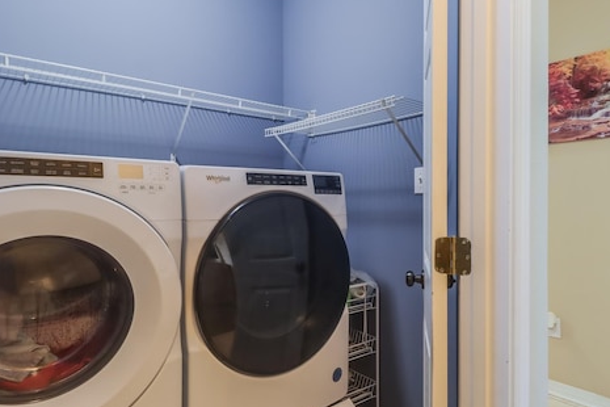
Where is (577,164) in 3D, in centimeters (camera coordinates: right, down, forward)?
(152, -21, 193)

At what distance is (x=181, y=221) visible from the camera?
3.57 feet

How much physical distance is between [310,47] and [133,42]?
0.88 meters

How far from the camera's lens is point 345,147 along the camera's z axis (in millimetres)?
1847

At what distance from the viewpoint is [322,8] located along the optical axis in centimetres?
200

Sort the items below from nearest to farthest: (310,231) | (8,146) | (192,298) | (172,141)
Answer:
(192,298), (310,231), (8,146), (172,141)

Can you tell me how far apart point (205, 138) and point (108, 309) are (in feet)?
3.73

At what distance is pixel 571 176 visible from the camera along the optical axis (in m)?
1.95

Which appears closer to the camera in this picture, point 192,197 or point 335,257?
point 192,197

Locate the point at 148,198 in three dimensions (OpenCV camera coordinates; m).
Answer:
(-0.42, -0.01, 1.04)

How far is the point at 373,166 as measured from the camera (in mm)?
1688

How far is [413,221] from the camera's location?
1.49 m

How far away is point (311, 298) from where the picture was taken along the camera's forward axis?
132 centimetres

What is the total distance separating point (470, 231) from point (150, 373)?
35.6 inches

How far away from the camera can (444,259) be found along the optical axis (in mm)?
824

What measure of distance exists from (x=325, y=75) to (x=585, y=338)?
2.02m

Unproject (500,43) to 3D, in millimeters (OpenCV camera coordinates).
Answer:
(428, -346, 785)

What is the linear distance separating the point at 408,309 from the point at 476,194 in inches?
32.4

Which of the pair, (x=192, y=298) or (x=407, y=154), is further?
(x=407, y=154)

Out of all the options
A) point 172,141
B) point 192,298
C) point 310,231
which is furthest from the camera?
point 172,141

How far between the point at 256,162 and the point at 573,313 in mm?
1998

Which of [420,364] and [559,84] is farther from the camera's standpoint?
[559,84]

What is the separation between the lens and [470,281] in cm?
81
